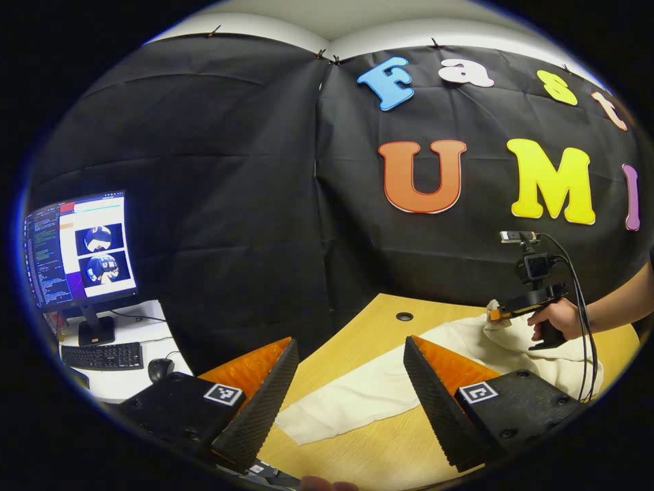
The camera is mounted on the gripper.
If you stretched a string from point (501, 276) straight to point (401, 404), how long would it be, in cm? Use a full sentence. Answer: distance from point (501, 276) to point (401, 404) is roughly 54.9 cm
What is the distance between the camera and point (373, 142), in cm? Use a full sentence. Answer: The depth of point (373, 142) is 73.5 cm.
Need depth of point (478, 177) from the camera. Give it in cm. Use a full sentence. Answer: From where the picture was taken, point (478, 177) is about 53.2 cm away.
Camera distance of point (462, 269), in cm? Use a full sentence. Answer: Point (462, 269) sits 60.9 cm from the camera.
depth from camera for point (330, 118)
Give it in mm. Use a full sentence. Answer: The camera is separated from point (330, 118) by 753 mm.
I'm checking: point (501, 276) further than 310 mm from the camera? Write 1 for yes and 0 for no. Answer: 1
